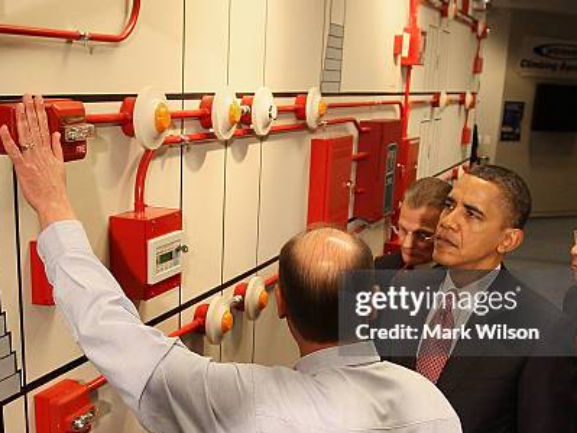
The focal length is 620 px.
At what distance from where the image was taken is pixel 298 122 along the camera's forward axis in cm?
241

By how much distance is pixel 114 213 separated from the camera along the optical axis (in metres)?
1.49

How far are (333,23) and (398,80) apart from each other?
1090 millimetres

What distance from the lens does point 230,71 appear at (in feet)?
6.30

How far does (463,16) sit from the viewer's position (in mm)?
5057

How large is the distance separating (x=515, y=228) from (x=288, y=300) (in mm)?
931

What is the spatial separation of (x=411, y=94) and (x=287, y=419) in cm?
318

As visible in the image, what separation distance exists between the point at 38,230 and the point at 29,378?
32 cm

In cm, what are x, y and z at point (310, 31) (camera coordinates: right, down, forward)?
(8, -72, 243)

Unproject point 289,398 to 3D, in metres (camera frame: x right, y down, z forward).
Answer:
(0.00, 0.30, 1.04)

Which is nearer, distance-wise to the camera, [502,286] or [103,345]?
[103,345]

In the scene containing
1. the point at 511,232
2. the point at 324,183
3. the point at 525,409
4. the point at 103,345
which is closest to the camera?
the point at 103,345

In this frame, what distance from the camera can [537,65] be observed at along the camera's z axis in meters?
9.24

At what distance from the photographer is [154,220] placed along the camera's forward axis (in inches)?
57.8

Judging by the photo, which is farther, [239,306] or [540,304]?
[239,306]

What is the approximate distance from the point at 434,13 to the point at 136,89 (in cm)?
319

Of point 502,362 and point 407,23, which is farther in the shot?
point 407,23

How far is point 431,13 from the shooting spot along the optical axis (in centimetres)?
413

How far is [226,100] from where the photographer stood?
1790 mm

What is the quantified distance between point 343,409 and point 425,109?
360 centimetres

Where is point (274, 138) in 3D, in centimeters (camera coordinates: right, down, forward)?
(-5, -28, 225)

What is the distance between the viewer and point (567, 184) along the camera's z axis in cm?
968

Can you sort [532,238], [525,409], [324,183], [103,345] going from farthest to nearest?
[532,238]
[324,183]
[525,409]
[103,345]
